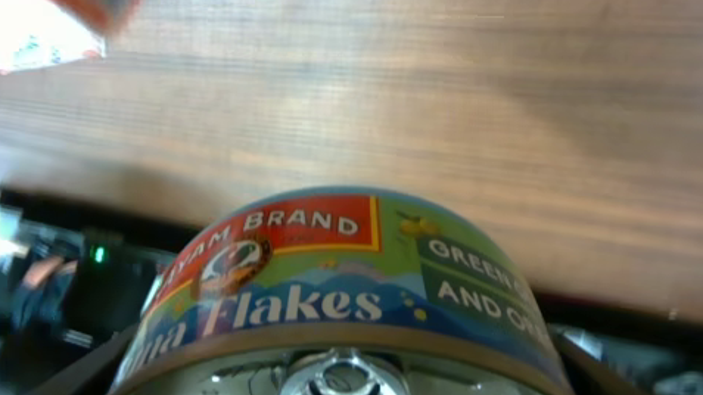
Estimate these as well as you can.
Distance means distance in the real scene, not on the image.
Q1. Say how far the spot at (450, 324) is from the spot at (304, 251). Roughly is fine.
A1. 23 mm

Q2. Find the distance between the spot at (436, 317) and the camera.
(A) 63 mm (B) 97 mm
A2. A

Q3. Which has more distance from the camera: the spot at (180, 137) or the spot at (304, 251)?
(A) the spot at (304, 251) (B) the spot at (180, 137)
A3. B

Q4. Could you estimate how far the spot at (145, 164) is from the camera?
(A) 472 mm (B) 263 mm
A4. B

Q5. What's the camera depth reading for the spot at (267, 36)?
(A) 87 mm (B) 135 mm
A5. B

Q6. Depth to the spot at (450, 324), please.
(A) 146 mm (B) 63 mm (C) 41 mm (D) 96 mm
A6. B

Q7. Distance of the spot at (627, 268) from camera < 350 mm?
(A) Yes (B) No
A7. A

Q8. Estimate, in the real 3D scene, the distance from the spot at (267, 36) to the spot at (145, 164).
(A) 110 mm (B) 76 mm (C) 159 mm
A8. C

